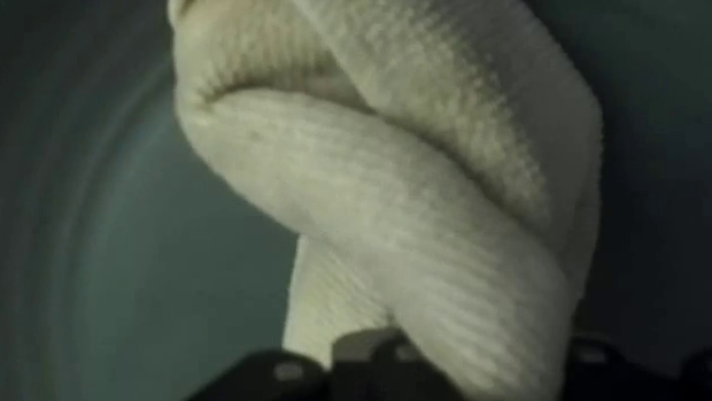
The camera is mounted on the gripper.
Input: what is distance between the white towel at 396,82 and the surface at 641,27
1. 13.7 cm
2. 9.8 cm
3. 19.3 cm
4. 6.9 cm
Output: 4
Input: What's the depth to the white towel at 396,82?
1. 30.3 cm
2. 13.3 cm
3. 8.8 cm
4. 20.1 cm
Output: 2
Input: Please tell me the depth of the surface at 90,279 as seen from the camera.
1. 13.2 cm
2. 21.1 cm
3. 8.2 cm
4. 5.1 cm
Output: 2
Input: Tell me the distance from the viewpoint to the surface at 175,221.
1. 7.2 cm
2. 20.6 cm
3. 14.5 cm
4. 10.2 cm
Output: 2
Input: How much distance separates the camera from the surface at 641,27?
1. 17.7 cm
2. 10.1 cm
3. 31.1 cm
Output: 1
